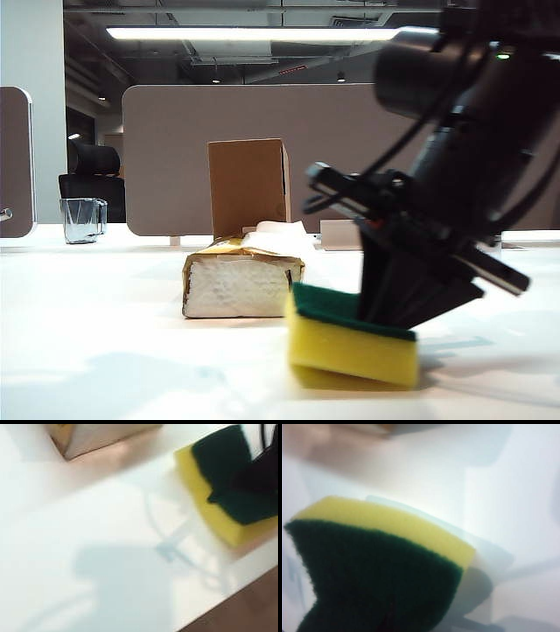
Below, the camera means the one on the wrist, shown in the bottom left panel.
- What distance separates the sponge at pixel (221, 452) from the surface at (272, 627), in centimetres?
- 16.9 cm
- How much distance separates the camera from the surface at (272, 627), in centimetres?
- 41.5 cm
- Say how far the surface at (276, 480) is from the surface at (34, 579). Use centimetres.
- 21.1 cm
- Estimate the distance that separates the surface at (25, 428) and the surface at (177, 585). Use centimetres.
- 17.5 cm
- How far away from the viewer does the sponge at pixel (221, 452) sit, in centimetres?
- 41.2 cm
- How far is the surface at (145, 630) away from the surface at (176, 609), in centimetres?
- 3.1 cm
